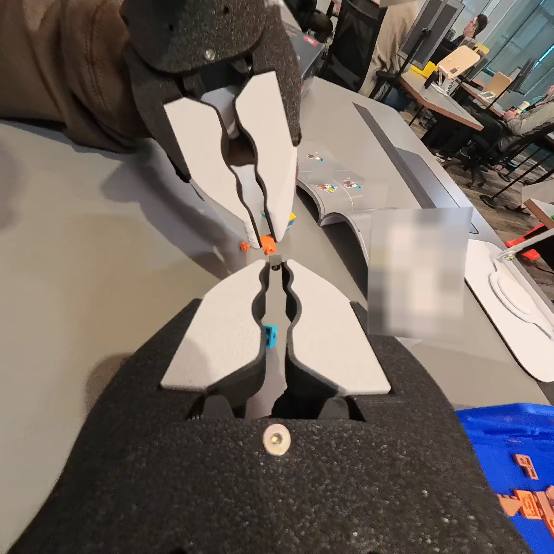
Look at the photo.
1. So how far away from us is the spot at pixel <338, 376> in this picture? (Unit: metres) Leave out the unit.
0.067
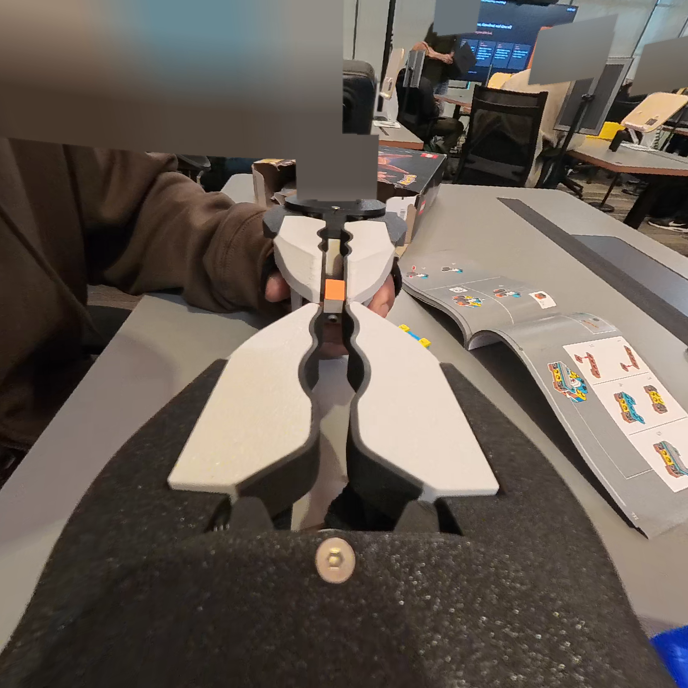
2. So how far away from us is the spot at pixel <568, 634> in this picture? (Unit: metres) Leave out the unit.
0.046
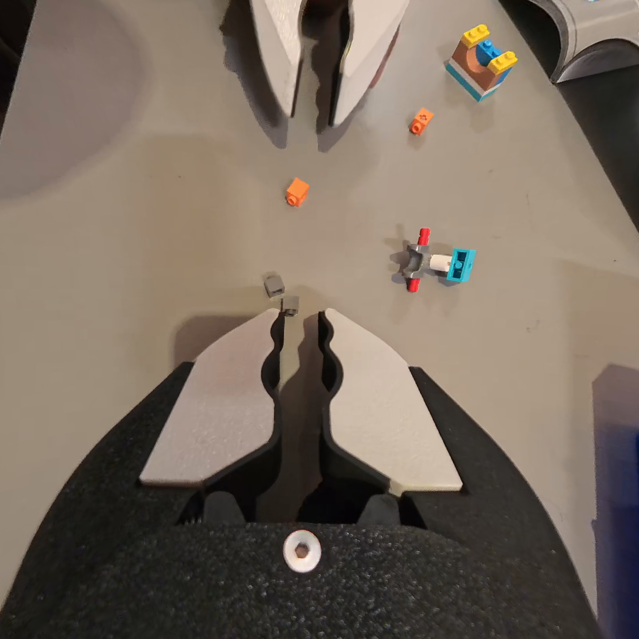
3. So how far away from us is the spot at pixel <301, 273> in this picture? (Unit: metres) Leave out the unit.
0.162
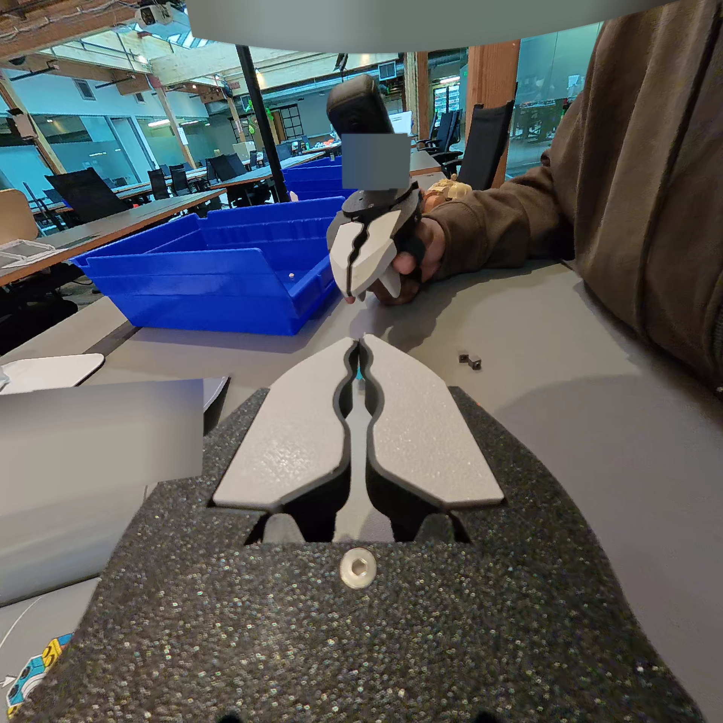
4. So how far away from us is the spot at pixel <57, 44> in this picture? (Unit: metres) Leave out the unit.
4.320
